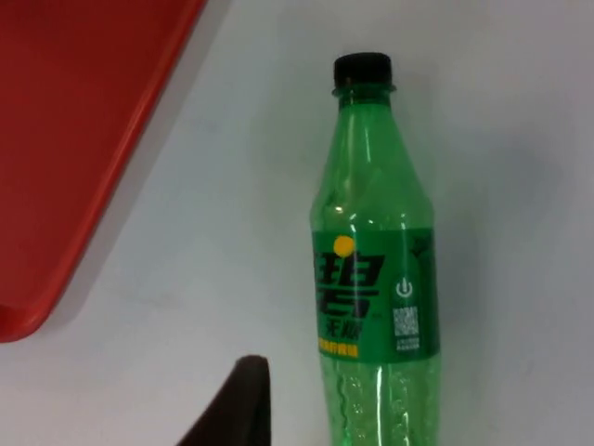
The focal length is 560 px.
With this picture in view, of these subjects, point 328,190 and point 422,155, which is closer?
point 328,190

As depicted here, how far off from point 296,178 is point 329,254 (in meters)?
0.066

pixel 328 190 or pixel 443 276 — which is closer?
pixel 328 190

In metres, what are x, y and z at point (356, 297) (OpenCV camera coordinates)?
(0.028, 0.027, 0.260)

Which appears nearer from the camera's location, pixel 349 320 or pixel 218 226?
pixel 349 320

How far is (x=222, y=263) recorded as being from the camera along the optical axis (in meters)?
0.317

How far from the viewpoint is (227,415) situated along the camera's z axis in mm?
88

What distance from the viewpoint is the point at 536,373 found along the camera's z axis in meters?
0.320

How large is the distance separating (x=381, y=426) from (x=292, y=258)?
0.330 ft

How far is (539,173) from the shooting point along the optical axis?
1.043 feet

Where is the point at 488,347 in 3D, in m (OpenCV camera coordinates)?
(0.108, 0.060, 0.319)

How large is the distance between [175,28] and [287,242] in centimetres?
13.2

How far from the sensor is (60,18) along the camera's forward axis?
31.2cm

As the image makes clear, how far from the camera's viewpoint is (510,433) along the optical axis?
32.0 cm

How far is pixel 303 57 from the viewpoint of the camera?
0.316 metres

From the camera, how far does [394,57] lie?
0.317 metres

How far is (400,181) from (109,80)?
6.67 inches

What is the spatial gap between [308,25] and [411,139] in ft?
0.281

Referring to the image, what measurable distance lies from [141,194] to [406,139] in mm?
151

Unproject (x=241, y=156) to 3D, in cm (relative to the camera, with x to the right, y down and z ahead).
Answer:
(-3.0, -4.6, 31.6)

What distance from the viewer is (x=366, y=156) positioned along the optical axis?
0.888ft
